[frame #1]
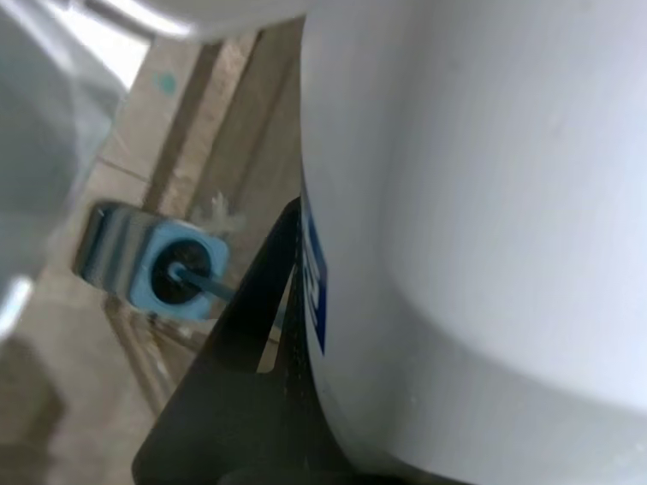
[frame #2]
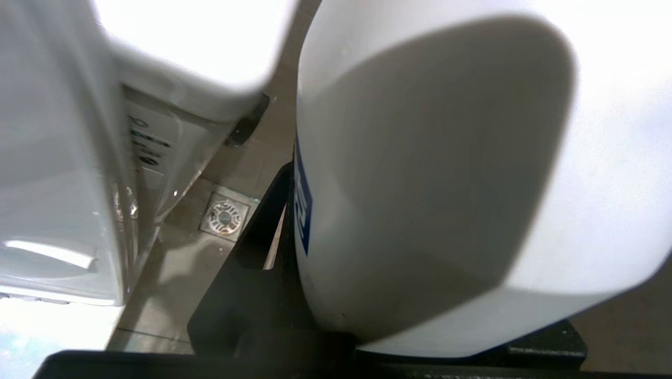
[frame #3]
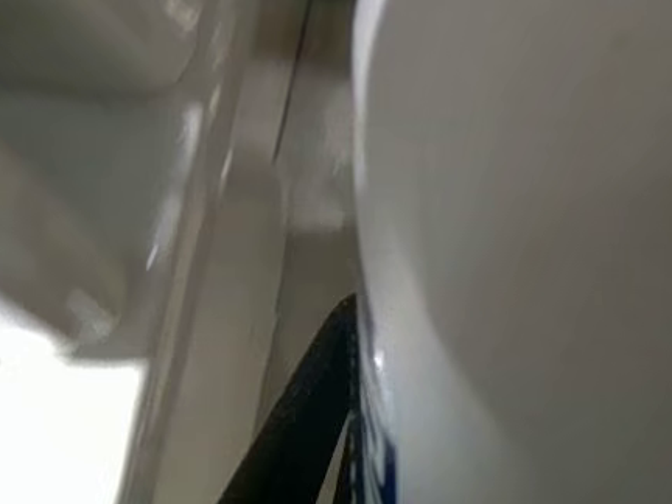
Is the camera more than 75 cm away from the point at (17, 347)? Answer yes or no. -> no
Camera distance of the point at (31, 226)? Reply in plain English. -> The picture puts the point at (31, 226) at a depth of 27.7 cm.
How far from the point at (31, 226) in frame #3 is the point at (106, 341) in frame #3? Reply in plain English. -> The Euclidean distance from the point at (106, 341) in frame #3 to the point at (31, 226) in frame #3 measures 9.1 cm.
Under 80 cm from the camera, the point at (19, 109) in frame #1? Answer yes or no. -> yes
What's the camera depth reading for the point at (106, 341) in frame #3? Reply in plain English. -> Seen from the camera, the point at (106, 341) in frame #3 lies at a depth of 36.0 cm.
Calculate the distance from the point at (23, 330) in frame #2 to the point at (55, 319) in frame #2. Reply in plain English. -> Between the point at (23, 330) in frame #2 and the point at (55, 319) in frame #2, the distance is 2.3 cm.
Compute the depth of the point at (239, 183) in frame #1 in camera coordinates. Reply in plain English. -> The point at (239, 183) in frame #1 sits 91.3 cm from the camera.
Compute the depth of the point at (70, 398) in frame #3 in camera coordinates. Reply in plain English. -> As far as I can tell, the point at (70, 398) in frame #3 is 36.7 cm from the camera.
